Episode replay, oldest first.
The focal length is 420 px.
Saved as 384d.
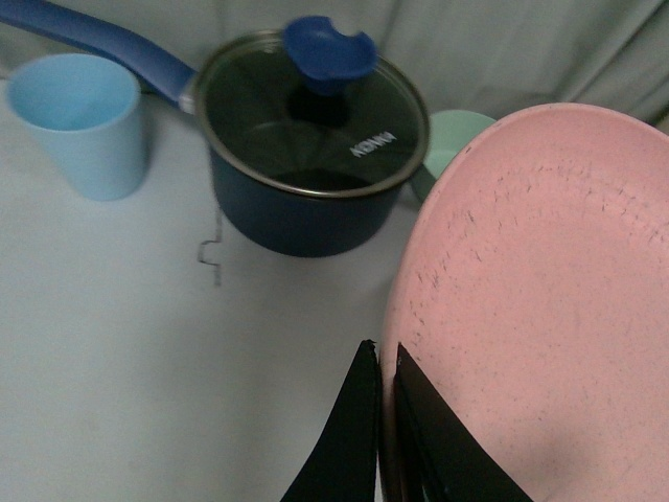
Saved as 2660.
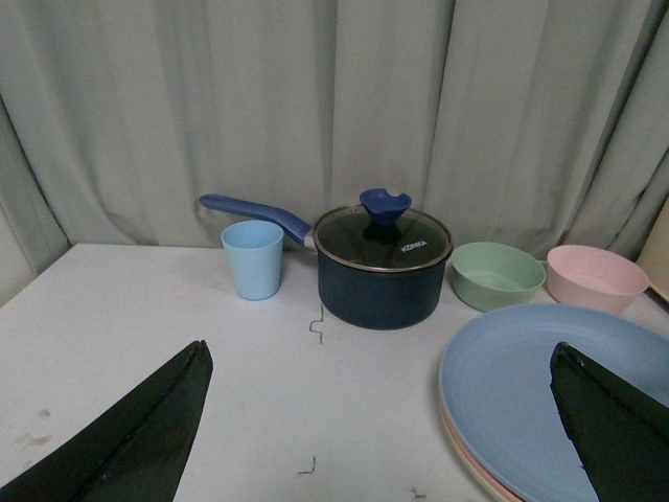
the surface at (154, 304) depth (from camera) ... 0.530 metres
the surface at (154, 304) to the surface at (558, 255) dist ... 0.555 metres
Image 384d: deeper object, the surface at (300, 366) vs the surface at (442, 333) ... The surface at (300, 366)
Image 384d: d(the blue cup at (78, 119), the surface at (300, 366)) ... 0.244 metres
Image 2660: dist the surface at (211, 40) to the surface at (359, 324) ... 0.362 metres
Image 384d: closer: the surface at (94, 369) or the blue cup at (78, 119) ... The surface at (94, 369)
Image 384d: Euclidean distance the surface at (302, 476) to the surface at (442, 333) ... 0.074 metres
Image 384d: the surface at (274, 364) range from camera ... 0.286 metres
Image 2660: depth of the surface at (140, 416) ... 0.073 metres
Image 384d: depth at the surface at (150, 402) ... 0.258 metres
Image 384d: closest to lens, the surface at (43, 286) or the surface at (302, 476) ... The surface at (302, 476)
